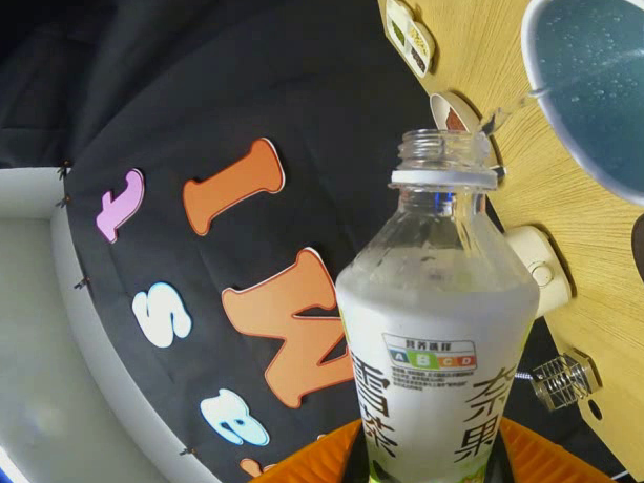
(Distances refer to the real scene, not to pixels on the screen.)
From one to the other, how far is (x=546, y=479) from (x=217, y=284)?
80.0 centimetres

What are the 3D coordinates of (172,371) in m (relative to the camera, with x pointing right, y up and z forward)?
(-0.476, -0.406, 0.896)

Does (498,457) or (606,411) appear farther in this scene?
(606,411)

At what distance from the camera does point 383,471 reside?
99 mm

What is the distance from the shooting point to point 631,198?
7.2 centimetres

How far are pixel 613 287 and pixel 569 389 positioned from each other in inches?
10.12

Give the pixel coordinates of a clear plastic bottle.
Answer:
[433, 330]

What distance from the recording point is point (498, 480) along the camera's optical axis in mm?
74

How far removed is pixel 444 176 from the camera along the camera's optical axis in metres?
0.08

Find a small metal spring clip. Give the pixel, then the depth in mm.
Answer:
(563, 380), 389 mm

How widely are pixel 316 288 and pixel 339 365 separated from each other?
0.19 metres

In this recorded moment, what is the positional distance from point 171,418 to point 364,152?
1095 millimetres

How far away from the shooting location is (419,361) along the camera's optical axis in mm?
75

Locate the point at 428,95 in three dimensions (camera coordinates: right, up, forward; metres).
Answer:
(0.191, 0.351, 0.627)

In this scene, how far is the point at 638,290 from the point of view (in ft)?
0.71

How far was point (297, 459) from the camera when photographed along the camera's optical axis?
101mm

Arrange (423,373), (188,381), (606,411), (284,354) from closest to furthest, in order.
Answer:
1. (423,373)
2. (606,411)
3. (284,354)
4. (188,381)

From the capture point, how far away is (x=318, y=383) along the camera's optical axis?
702 millimetres

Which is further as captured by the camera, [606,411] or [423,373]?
[606,411]
